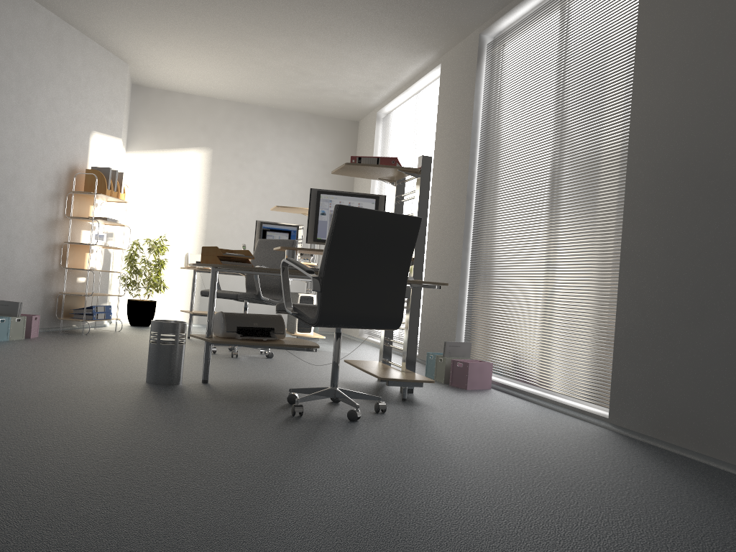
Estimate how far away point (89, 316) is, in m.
6.438
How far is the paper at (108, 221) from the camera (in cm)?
660.2
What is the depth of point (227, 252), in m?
4.088
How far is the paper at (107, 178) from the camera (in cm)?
647.4
